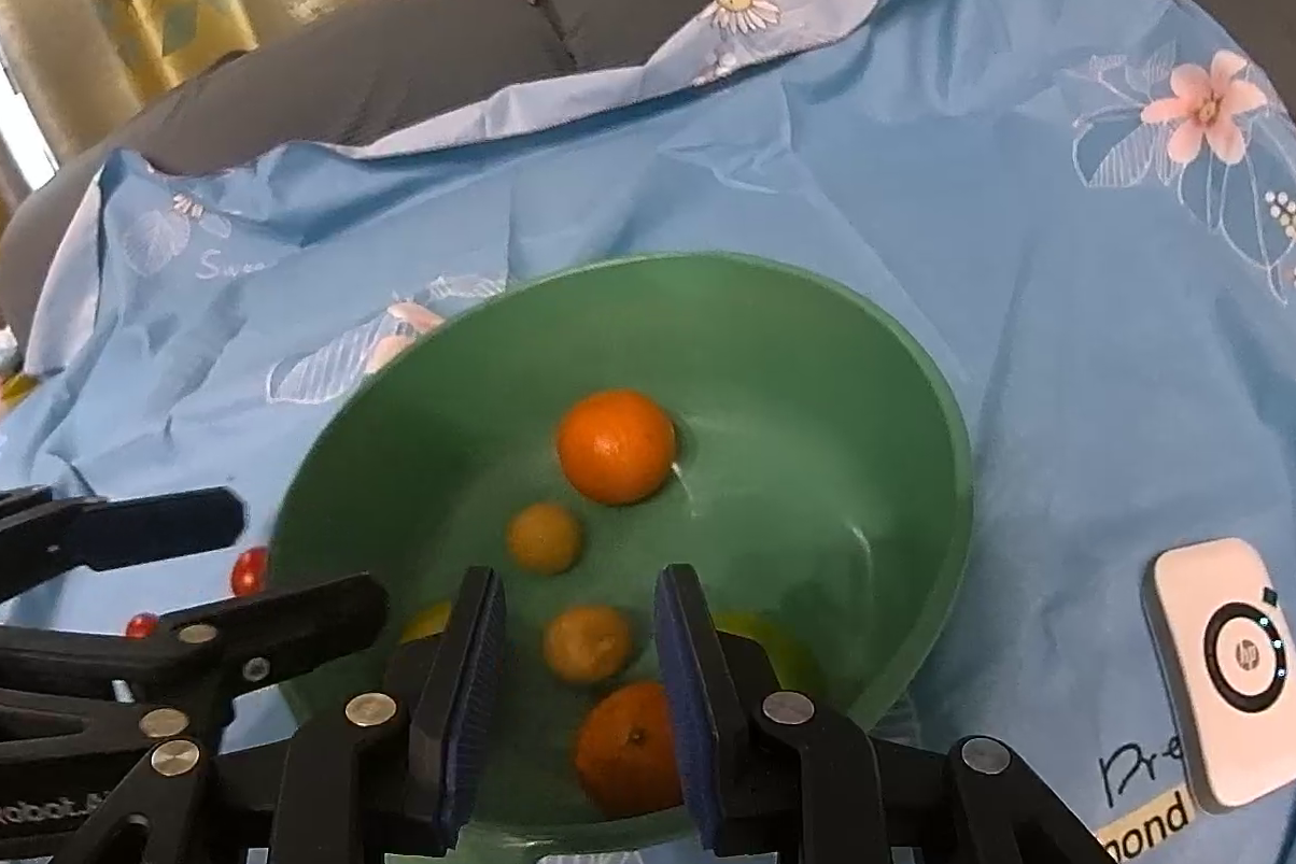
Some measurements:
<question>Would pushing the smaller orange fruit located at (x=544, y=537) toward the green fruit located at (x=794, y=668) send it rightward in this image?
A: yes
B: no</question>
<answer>A: yes</answer>
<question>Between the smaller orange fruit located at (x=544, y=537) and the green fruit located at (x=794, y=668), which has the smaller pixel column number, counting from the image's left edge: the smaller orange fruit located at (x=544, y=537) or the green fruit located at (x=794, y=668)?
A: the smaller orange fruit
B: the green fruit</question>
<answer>A: the smaller orange fruit</answer>
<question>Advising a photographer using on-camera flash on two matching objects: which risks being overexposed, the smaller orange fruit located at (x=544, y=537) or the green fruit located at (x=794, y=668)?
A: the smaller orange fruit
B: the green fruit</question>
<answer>B: the green fruit</answer>
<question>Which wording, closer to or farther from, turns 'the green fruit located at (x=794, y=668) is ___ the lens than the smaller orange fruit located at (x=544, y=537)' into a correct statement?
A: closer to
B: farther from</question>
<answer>A: closer to</answer>
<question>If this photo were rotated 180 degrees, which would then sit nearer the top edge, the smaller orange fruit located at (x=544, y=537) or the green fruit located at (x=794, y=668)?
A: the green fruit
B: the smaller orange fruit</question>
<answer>A: the green fruit</answer>
